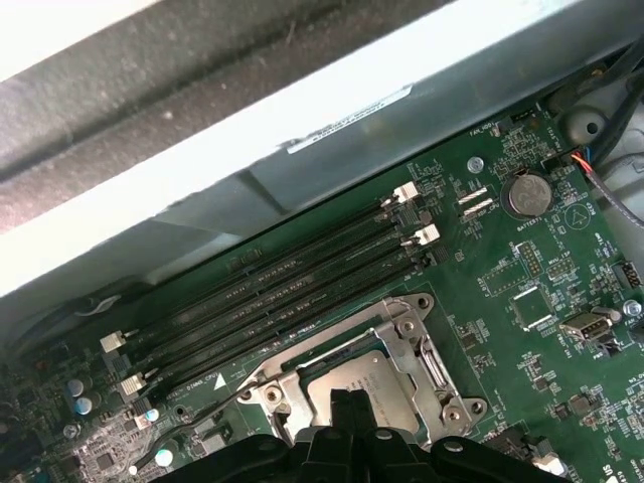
From the lens, the point at (x=525, y=250) is about 18.8 cm away.
From the viewpoint of this photo, the point at (x=508, y=125) is 18.9 cm away.
The estimated depth of the point at (x=478, y=335) from the camera is 18.8 cm.
The distance between the lens and the point at (x=540, y=428) is 18.7 cm.
